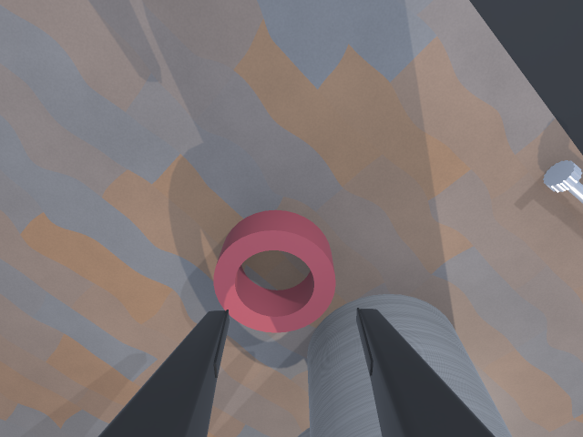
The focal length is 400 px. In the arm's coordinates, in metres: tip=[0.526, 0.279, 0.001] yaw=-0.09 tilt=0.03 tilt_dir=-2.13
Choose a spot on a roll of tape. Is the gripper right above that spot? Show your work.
Roll of tape: at (271, 302)
Where the gripper would land: (293, 248)
Offset right in the picture ~ -0.010 m
Offset up in the picture ~ -0.021 m
Picture right, in the arm's axes = (cos(yaw), sin(yaw)) = (cos(-0.09), sin(-0.09)) = (0.996, -0.090)
Picture up, in the arm's axes = (-sin(yaw), cos(yaw)) = (0.090, 0.996)
Move = offset right * picture right + offset up * picture up = -0.010 * (0.996, -0.090) + (-0.021) * (0.090, 0.996) = (-0.012, -0.020) m
Goal = tip + move = (0.526, 0.279) + (-0.012, -0.020) = (0.514, 0.259) m
Length of the move = sqrt((-0.012)**2 + (-0.020)**2) = 0.023 m
Lined up (within 0.02 m)? 0.023 >= 0.02, so no
